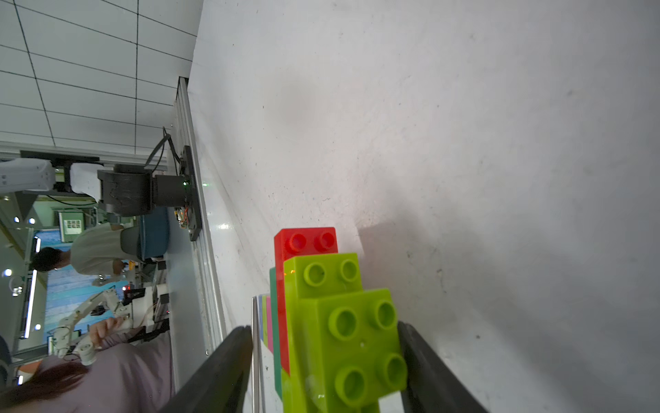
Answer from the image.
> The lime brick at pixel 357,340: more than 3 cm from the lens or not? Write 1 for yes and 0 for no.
1
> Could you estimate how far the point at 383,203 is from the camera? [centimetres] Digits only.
12.9
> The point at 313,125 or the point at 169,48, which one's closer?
point at 313,125
